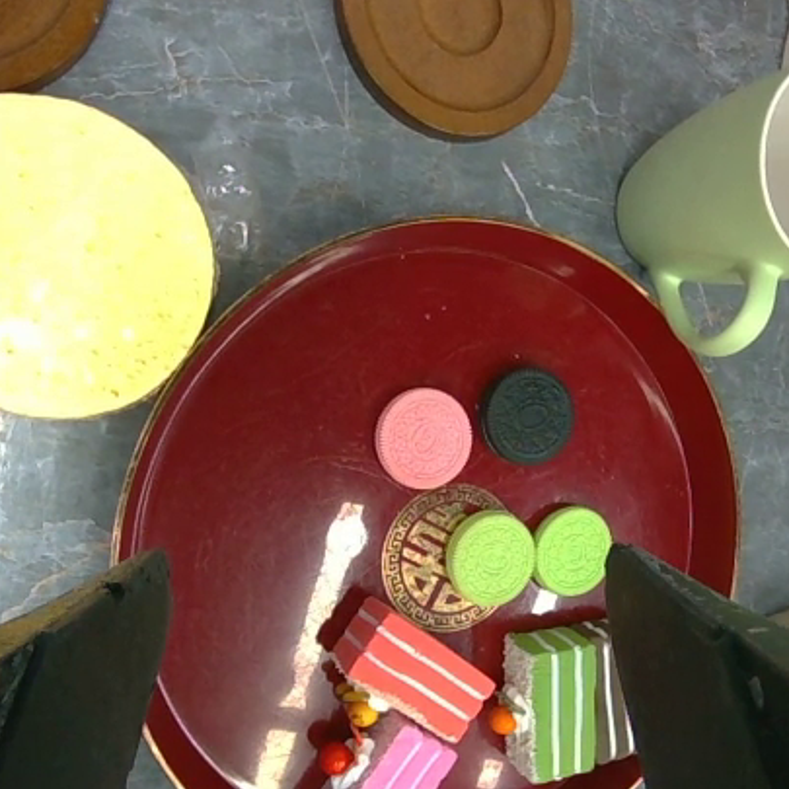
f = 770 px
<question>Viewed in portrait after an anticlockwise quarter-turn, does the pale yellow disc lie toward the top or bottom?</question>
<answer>bottom</answer>
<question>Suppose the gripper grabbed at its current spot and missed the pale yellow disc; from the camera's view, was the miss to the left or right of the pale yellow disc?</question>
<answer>right</answer>
